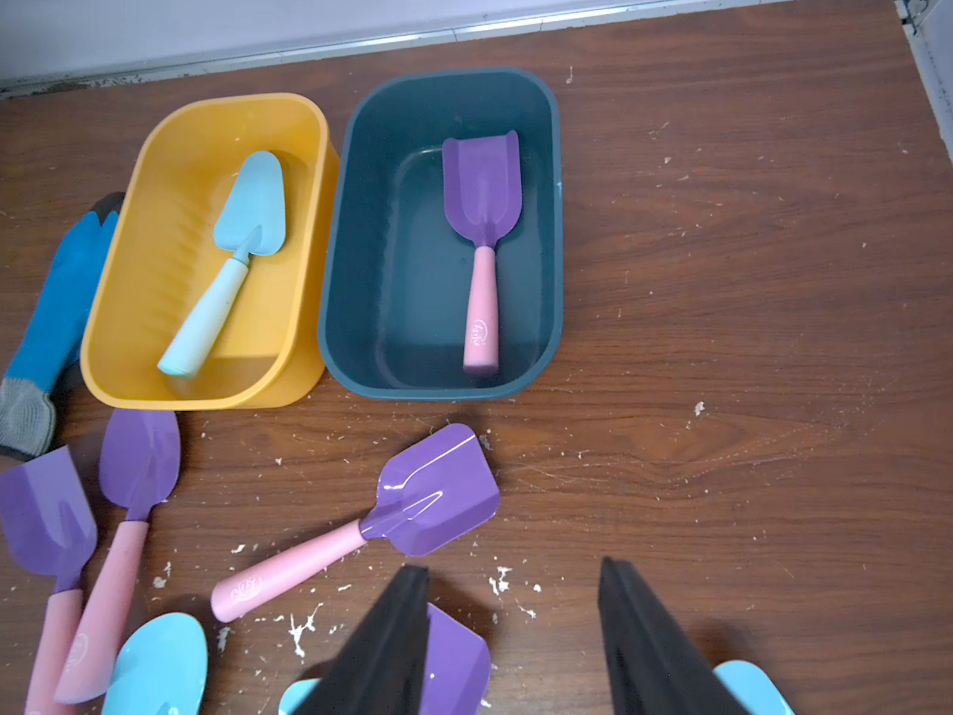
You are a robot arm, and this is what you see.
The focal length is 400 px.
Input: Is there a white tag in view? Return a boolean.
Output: False
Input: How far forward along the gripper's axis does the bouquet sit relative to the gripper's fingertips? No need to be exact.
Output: Not found.
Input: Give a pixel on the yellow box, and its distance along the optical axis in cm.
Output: (114,296), 31 centimeters
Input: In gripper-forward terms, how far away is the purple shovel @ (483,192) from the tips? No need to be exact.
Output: 31 centimeters.
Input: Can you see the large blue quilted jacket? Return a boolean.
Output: False
